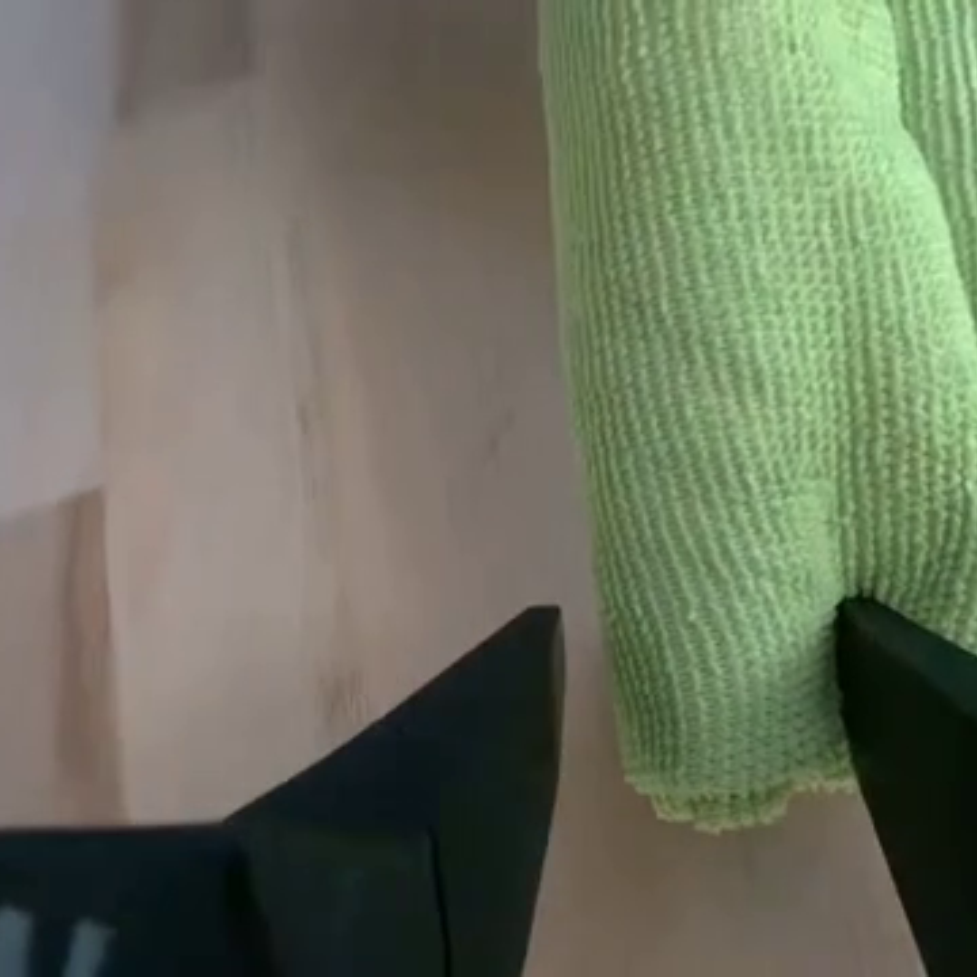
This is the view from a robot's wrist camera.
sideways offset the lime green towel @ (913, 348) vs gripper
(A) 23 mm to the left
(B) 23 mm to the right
(B)
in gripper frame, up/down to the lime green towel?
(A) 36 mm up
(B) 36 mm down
(A)
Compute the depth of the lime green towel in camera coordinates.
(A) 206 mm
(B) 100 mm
(B)
